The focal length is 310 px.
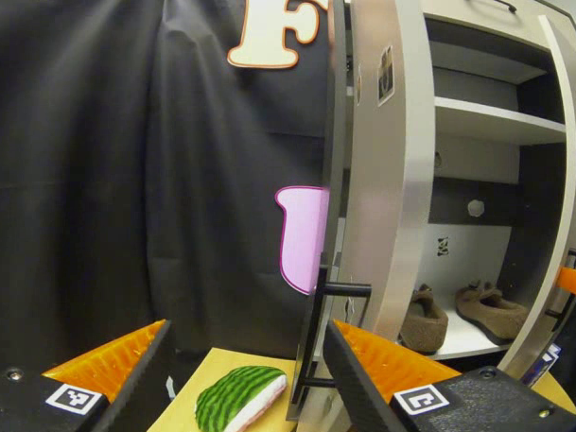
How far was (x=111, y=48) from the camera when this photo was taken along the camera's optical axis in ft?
1.515

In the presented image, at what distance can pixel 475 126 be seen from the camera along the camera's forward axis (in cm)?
46.0

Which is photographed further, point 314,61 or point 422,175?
point 314,61

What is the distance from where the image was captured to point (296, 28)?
0.617 metres

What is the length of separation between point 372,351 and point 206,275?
673 mm

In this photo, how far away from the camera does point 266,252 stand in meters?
0.729

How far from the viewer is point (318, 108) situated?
66.2 cm

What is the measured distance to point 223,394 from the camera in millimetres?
529

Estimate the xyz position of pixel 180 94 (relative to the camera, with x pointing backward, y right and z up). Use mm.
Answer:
(-631, -252, 329)

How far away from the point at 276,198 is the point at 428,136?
0.587 metres

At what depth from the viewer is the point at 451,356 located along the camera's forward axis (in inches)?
15.94

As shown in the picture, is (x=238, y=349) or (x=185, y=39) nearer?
(x=185, y=39)

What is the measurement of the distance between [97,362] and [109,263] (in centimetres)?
54.3

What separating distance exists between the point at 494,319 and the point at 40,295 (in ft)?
2.606

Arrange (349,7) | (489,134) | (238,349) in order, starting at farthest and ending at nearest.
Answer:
(238,349), (489,134), (349,7)

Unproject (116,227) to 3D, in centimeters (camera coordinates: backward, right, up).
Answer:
(-56.3, -35.8, -3.3)

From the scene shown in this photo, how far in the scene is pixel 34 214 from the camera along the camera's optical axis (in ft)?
1.196

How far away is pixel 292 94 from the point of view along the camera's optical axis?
2.154 ft

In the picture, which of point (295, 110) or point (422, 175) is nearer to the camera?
point (422, 175)

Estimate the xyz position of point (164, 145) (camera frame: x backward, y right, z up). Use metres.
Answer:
(-0.636, -0.284, 0.184)

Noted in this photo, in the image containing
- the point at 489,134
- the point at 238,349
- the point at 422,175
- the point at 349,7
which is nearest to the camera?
the point at 422,175

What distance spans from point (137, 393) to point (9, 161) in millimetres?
464
